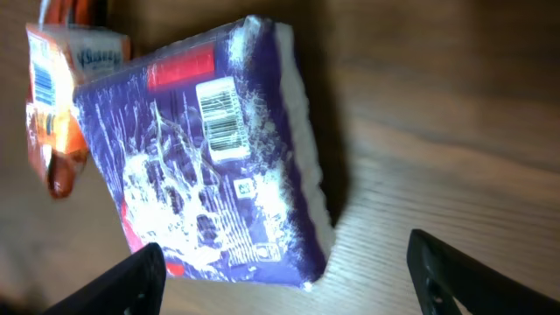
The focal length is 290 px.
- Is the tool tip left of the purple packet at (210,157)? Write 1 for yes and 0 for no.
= 0
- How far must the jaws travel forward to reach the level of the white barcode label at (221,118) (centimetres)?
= 4.3
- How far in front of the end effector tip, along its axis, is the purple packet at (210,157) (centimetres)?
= 4.2
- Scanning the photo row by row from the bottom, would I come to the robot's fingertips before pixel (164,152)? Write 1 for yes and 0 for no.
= 1
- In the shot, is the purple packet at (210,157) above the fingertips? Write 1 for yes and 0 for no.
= 1
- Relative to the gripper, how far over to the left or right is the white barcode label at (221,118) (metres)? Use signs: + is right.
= -0.023
